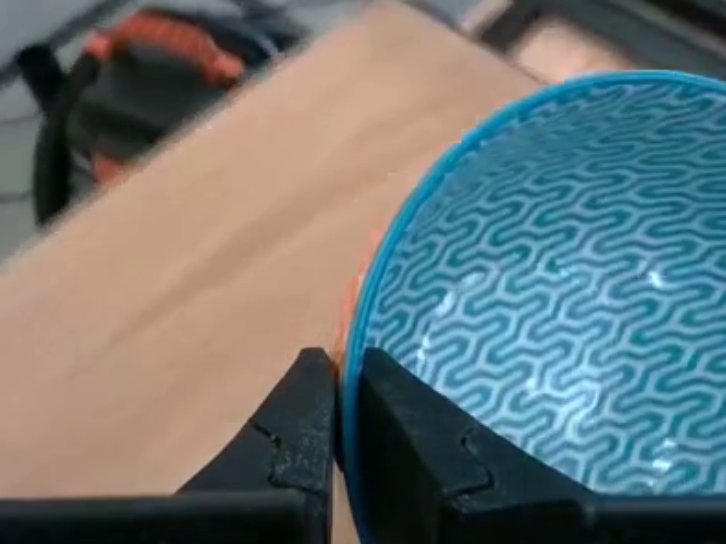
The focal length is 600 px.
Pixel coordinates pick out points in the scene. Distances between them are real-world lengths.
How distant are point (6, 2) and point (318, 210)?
1.925 meters

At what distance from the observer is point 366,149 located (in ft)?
0.710

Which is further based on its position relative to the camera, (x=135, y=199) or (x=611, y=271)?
(x=135, y=199)

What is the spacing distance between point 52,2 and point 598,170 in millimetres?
1939

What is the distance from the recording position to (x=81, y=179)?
2.850 feet

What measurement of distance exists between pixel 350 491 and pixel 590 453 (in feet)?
0.238

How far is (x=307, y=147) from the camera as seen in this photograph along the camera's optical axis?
0.706ft

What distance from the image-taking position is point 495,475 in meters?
0.064

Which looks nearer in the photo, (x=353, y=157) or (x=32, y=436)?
(x=32, y=436)

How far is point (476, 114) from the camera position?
0.226 metres

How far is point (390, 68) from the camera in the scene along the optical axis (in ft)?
0.776

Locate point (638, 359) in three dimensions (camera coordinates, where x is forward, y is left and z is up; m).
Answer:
(0.149, -0.064, -0.021)

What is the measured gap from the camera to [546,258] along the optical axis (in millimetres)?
142

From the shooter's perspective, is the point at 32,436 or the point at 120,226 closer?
the point at 32,436

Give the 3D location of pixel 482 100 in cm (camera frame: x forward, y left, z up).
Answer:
(23.0, -4.4, 6.4)

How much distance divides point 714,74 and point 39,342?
0.460 m

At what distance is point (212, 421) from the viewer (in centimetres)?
16.7

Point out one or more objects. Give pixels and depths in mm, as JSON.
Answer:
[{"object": "plank", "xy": [122, 307], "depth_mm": 182}]
